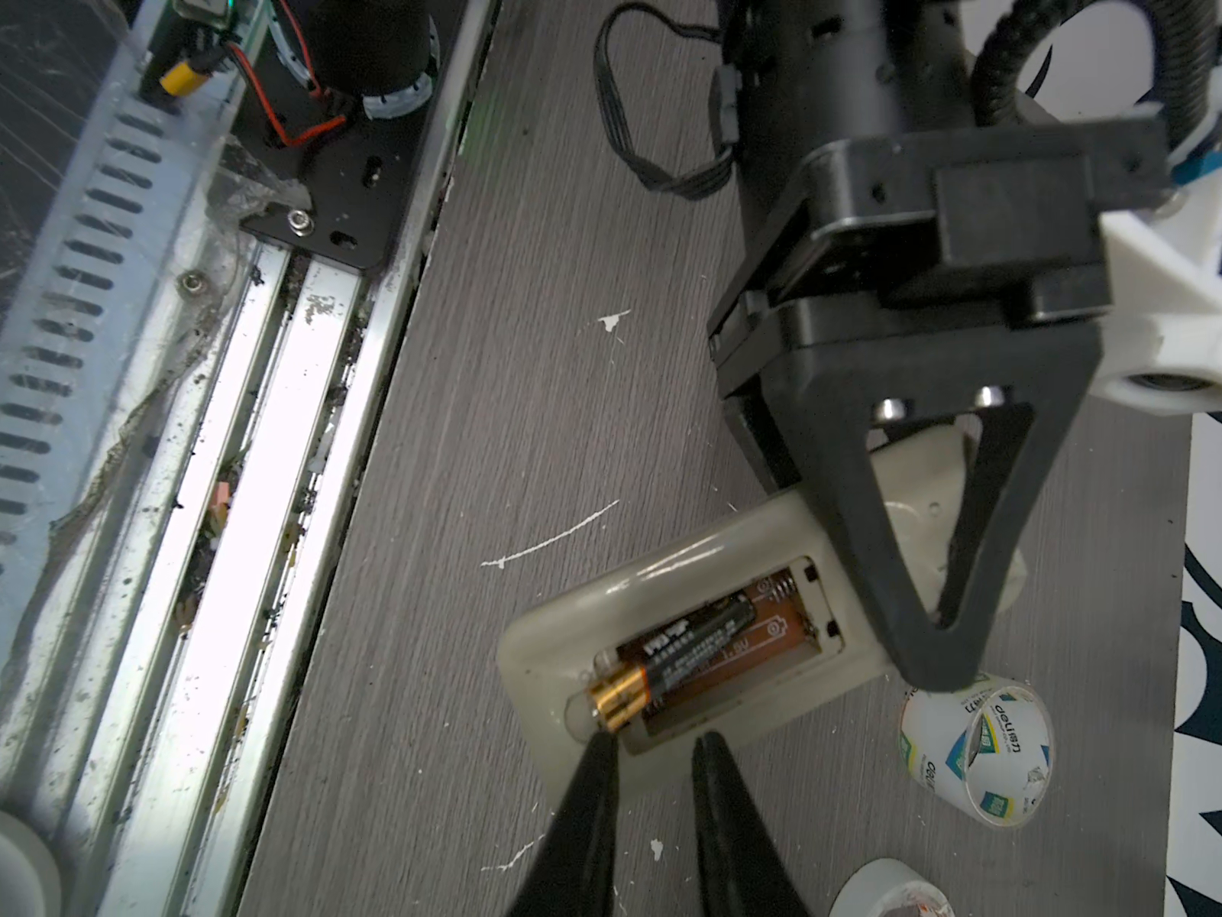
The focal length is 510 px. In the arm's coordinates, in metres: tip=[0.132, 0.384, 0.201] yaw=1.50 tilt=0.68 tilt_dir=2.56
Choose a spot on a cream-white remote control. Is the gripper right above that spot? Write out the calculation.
Cream-white remote control: at (596, 635)
Going straight down, the gripper lands at: (654, 758)
Error right in the picture ≈ -0.004 m
Error up in the picture ≈ 0.017 m
Picture right, in the arm's axes = (cos(yaw), sin(yaw)) = (cos(1.50), sin(1.50)) = (0.071, 0.997)
Picture up, in the arm's axes = (-sin(yaw), cos(yaw)) = (-0.997, 0.071)
Move = error right × picture right + error up × picture up = -0.004 × (0.071, 0.997) + 0.017 × (-0.997, 0.071) = (-0.017, -0.003) m
New position = tip + move = (0.132, 0.384) + (-0.017, -0.003) = (0.115, 0.381) m
Distance to move = √((-0.017)² + (-0.003)²) = 0.017 m
Lined up (within 0.02 m)? 0.017 < 0.02, so yes
